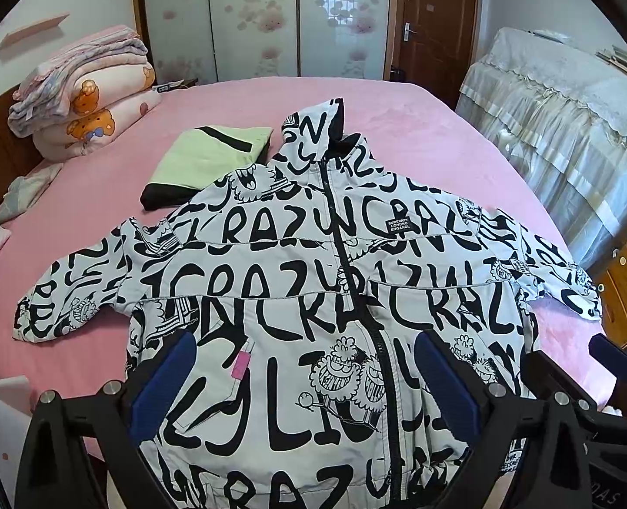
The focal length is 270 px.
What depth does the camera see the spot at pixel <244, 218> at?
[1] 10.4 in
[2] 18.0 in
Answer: 2
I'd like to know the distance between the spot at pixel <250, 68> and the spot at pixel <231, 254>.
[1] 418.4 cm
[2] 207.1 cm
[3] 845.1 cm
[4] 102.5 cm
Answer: 2
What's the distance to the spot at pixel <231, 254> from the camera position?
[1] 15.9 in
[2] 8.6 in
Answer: 1
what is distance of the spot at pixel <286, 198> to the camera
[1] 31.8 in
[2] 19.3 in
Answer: 2
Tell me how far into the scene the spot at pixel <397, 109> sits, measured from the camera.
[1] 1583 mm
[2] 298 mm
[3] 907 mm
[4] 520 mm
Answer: 3
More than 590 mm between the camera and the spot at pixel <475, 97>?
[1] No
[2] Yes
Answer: 2
